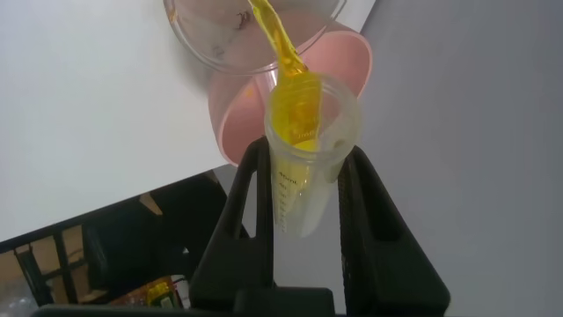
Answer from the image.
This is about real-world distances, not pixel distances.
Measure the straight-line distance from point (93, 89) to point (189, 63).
That's roughly 7.3 centimeters.

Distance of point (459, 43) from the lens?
I'd estimate 24.5 centimeters.

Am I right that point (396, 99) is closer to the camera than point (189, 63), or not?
nope

